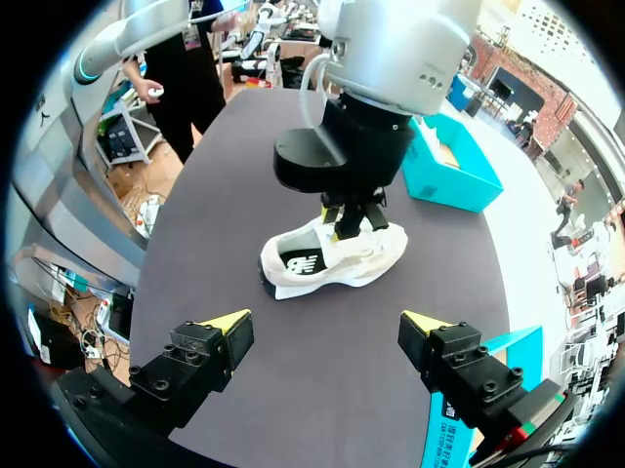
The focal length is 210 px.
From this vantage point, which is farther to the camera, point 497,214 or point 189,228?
point 497,214

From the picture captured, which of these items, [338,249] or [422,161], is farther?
[422,161]

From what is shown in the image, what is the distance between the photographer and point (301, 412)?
0.26 metres

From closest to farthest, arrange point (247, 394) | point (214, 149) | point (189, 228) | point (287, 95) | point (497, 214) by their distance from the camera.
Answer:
1. point (247, 394)
2. point (189, 228)
3. point (214, 149)
4. point (497, 214)
5. point (287, 95)

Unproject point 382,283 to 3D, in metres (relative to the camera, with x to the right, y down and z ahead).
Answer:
(0.113, 0.089, 0.401)

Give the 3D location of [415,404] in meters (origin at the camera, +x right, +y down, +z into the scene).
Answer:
(0.180, 0.335, 0.288)

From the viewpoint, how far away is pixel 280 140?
16.1 cm

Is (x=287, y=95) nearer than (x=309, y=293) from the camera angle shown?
No

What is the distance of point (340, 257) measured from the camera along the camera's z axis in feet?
1.02

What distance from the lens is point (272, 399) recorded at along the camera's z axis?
0.881 ft

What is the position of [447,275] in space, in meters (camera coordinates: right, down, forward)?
(0.294, 0.087, 0.434)

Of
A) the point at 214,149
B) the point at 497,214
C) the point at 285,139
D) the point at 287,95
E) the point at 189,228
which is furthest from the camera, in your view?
the point at 287,95

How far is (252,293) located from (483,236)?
0.67 metres

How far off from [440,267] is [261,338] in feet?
1.39

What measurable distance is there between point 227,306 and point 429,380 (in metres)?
0.35

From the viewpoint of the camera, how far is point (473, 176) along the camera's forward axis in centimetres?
42.0

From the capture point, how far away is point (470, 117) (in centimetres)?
326.1

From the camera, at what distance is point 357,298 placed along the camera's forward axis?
37.8 centimetres

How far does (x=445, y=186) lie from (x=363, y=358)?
1.505ft

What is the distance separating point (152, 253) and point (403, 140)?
50.3 cm

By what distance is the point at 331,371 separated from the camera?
0.31 meters

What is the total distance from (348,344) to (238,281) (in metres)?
0.23

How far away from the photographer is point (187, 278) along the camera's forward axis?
0.34m
